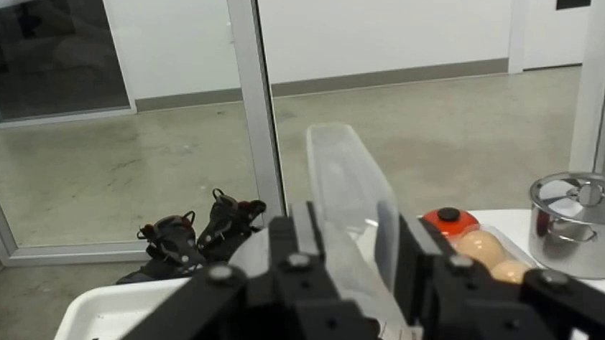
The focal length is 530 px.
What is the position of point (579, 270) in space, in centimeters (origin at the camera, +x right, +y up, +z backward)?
(25.9, -9.5, -52.6)

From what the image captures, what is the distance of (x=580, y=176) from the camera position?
552mm

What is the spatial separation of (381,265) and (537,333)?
0.067 metres

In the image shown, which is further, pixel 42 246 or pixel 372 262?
pixel 42 246

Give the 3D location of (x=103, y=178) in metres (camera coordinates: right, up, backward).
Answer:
(-0.984, -0.040, -2.528)

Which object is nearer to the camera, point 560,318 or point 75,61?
point 560,318

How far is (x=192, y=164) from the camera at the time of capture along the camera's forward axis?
2.541 m

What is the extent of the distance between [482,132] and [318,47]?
45.13 inches

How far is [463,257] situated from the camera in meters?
0.135

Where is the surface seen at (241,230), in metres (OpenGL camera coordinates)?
(-0.189, -0.188, -1.615)

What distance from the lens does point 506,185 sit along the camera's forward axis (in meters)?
2.125

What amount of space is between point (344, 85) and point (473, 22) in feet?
2.616

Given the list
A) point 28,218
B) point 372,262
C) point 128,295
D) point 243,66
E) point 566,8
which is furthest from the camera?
point 566,8

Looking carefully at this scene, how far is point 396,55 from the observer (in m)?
3.243

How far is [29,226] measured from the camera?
2.185m

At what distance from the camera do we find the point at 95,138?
305.6cm

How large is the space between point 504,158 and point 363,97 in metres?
1.112

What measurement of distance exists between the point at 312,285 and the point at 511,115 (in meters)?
2.816

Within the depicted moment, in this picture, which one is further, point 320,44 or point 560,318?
point 320,44

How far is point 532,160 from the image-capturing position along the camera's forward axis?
89.79 inches

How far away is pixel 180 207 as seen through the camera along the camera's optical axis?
7.134 ft

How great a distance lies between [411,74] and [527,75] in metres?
0.643

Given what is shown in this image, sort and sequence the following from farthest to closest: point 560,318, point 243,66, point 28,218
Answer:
point 28,218
point 243,66
point 560,318
